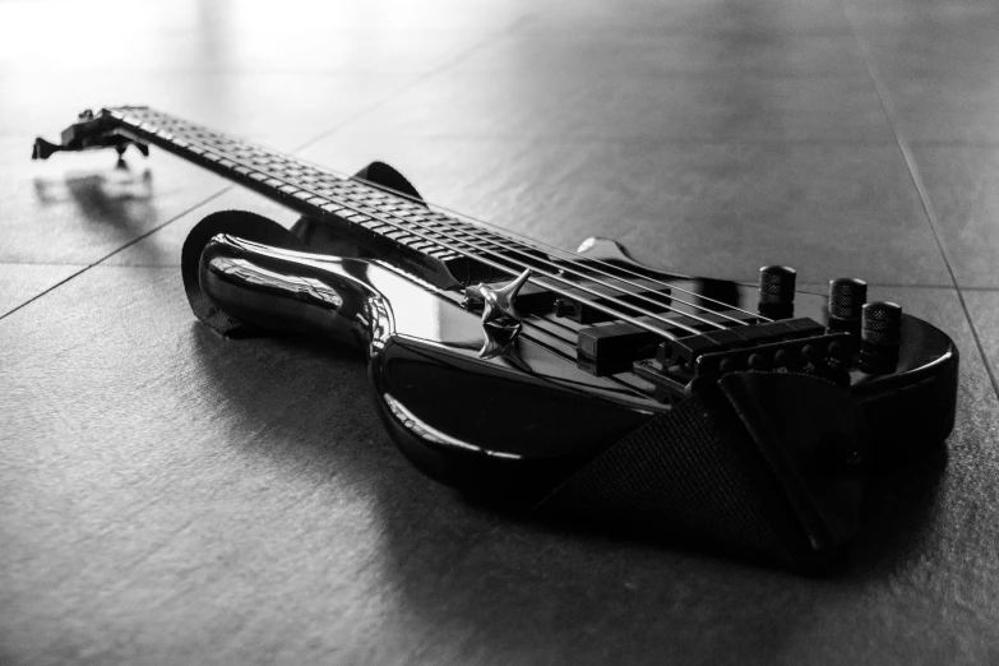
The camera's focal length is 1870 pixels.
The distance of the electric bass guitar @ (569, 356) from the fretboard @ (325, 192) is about 0.42 meters.
